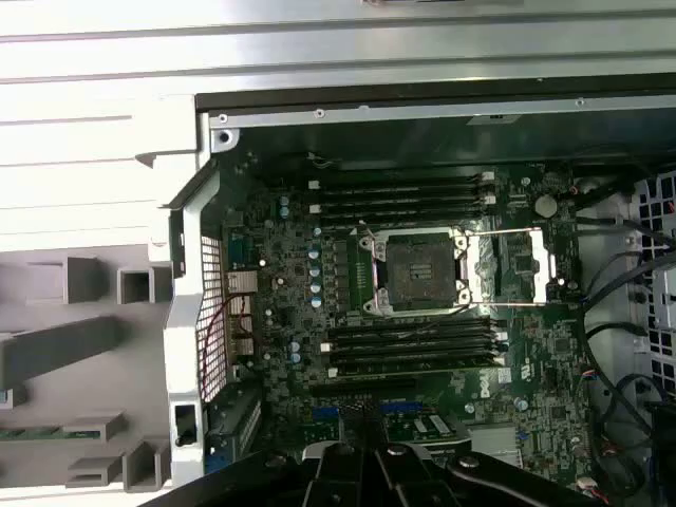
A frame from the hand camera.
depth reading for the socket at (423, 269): 36 centimeters
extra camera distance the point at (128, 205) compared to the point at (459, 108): 16 centimeters
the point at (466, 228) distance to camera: 36 centimeters
